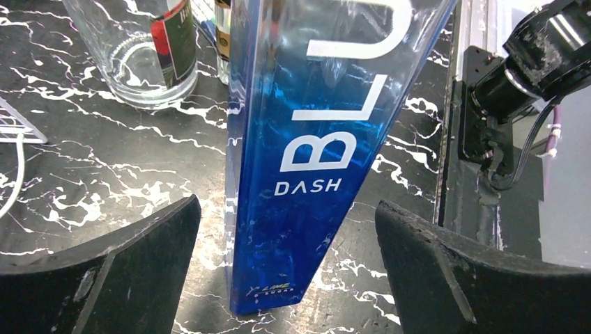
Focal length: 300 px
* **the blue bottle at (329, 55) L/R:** right
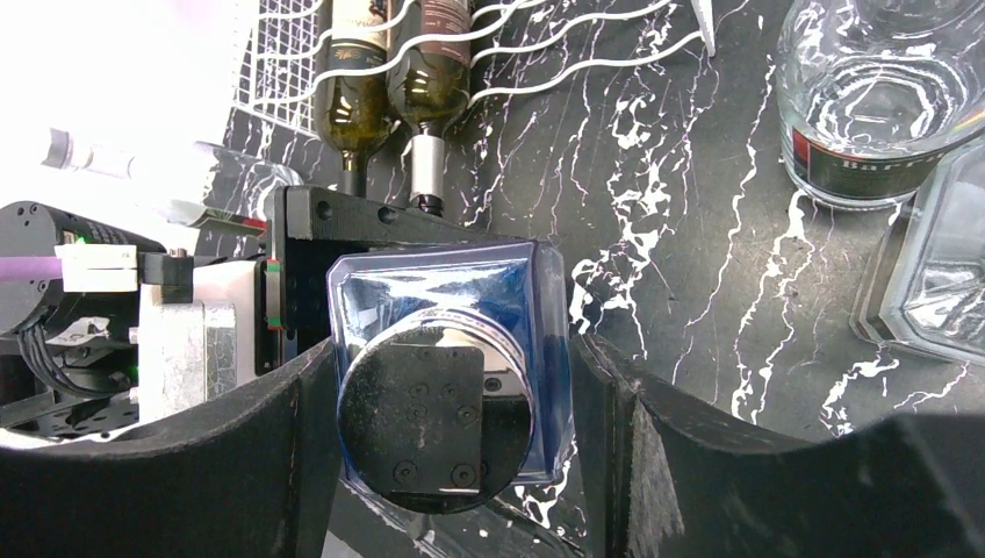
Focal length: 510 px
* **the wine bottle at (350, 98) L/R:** left
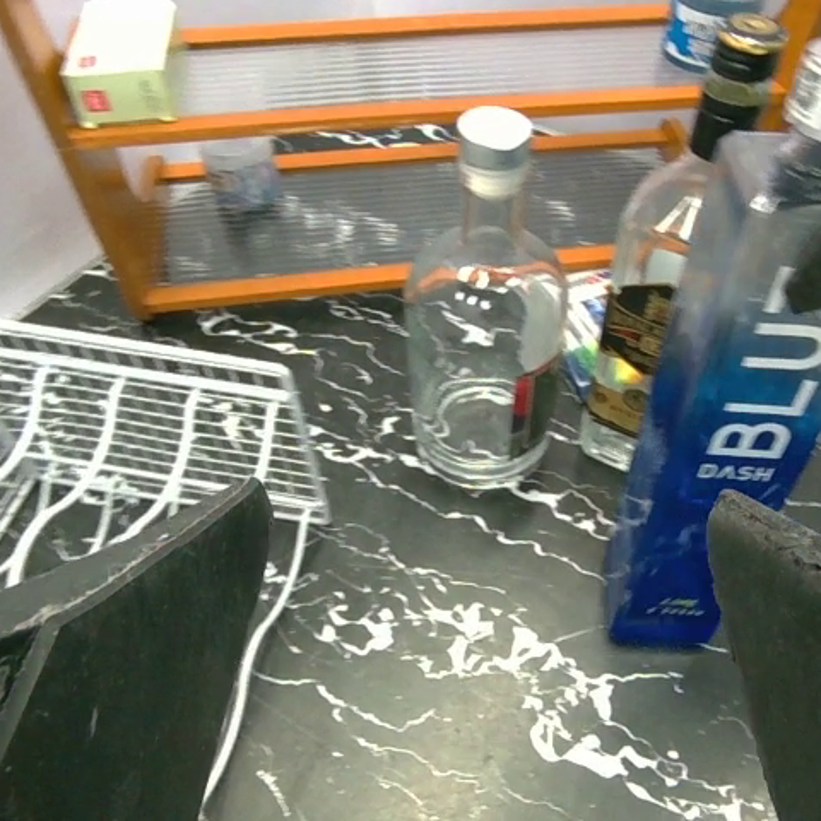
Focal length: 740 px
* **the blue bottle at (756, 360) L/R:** right
